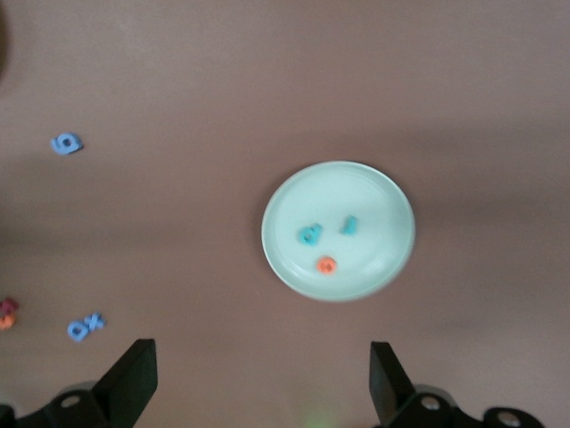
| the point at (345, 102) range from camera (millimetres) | 442 |
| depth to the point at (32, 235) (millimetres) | 528 |
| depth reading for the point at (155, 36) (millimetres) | 426 |
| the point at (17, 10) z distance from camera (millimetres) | 424 |
